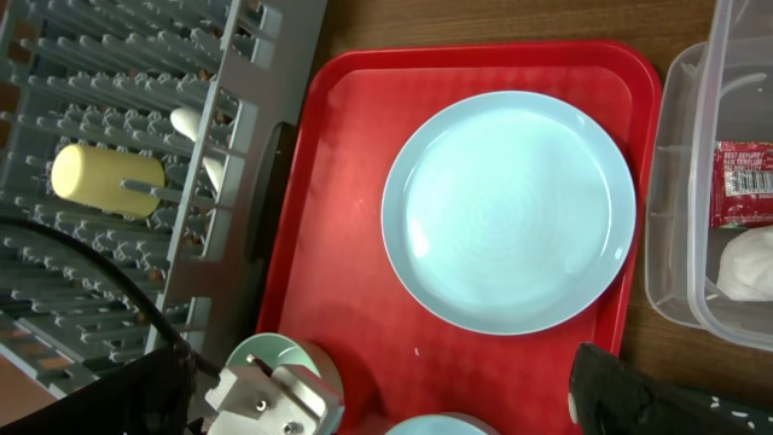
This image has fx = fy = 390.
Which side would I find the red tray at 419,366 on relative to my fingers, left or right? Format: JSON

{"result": "right"}

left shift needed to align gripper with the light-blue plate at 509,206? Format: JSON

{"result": false}

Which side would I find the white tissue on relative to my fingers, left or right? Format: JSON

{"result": "right"}

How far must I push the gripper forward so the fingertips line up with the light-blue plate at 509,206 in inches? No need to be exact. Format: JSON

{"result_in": 8}

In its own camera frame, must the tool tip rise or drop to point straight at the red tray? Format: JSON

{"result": "down"}

